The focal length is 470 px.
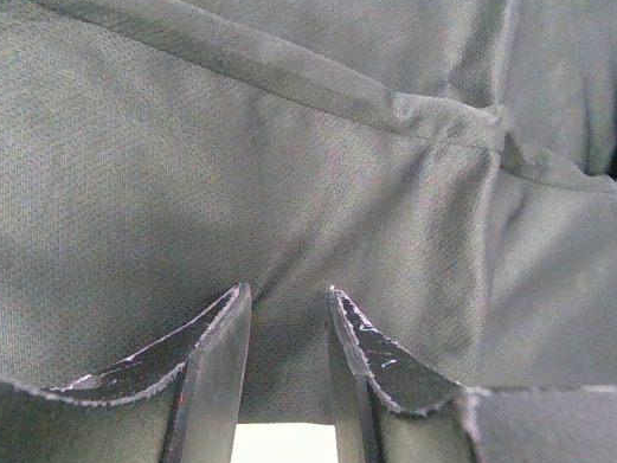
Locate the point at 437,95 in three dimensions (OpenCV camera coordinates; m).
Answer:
(0.054, -0.057, 0.195)

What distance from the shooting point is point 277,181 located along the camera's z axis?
164 mm

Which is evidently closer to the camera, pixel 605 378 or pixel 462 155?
pixel 462 155

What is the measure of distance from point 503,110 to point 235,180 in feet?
0.418

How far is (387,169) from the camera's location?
0.184 meters

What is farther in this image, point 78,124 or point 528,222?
point 528,222

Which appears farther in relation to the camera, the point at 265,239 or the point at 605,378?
the point at 605,378

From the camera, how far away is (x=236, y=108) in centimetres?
15.8

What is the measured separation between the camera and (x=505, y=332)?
0.223m

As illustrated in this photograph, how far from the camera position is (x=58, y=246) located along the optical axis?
0.433 ft

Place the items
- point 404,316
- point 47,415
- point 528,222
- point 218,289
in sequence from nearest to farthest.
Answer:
point 47,415
point 218,289
point 404,316
point 528,222

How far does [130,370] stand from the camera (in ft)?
0.266

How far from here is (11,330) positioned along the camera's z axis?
0.127 m

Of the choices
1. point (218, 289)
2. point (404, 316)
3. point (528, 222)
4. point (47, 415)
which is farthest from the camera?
point (528, 222)

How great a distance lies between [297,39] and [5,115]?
0.313 feet

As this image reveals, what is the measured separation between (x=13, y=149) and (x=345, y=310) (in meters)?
0.102

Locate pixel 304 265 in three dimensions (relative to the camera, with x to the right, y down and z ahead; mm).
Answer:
(-1, 13, 170)

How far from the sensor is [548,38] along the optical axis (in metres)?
0.229

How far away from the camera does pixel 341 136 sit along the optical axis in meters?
0.176

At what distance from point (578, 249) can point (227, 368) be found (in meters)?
0.211

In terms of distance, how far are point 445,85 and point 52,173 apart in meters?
0.153

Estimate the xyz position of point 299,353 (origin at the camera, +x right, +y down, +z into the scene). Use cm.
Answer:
(-0.3, 4.5, 17.0)

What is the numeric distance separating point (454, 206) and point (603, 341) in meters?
0.152
